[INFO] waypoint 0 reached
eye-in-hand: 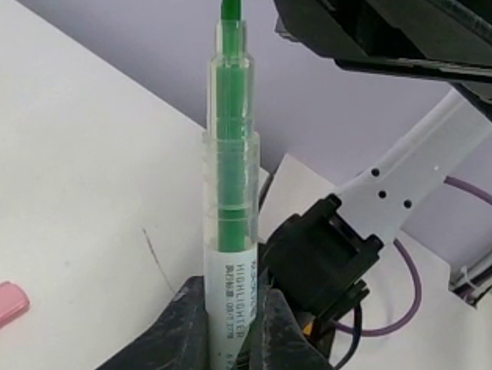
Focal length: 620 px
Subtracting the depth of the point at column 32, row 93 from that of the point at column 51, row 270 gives -145 mm.
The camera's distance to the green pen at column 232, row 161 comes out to 104 mm.
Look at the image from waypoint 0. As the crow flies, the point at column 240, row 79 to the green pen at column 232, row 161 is 14 mm.
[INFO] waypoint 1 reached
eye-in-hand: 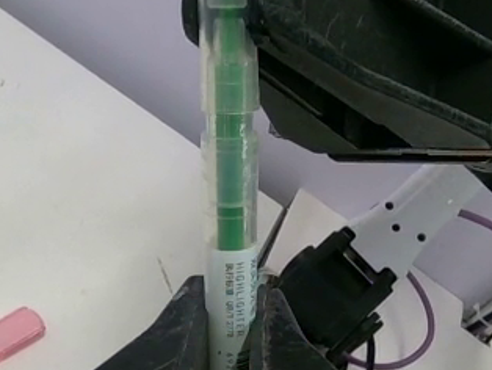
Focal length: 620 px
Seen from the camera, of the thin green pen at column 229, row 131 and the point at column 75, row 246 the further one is the point at column 75, row 246.
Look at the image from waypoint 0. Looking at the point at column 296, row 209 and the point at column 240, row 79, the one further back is the point at column 296, row 209.
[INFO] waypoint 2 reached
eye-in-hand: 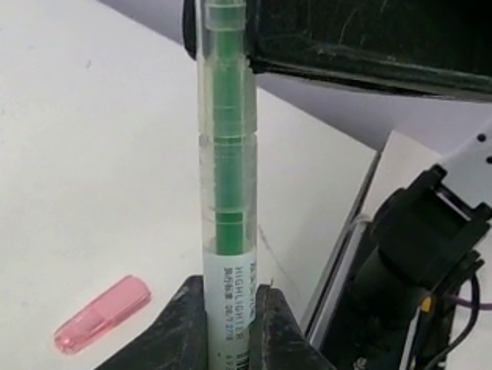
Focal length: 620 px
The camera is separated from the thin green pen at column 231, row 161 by 103 mm.
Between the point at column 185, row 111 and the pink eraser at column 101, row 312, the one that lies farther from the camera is the point at column 185, row 111.
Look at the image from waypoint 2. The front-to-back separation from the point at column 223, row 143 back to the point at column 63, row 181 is 457 mm.
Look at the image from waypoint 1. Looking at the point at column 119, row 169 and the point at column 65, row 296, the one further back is the point at column 119, row 169.
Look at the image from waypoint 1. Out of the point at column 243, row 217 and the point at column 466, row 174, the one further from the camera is the point at column 466, row 174.
